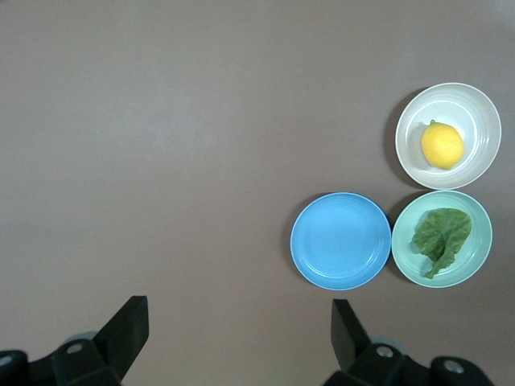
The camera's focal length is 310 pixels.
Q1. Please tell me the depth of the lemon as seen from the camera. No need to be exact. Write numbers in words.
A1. Twenty-two inches.

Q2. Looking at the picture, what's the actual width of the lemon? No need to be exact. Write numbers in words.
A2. Three inches.

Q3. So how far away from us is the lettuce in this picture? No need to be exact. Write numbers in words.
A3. Twenty-four inches.

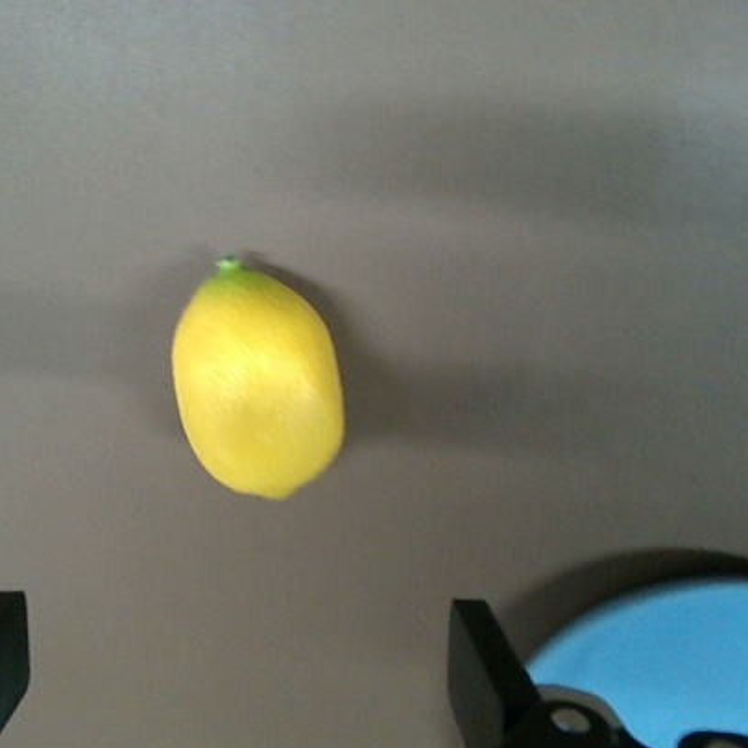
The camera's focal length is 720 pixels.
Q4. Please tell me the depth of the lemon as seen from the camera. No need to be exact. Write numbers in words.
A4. Ten inches.

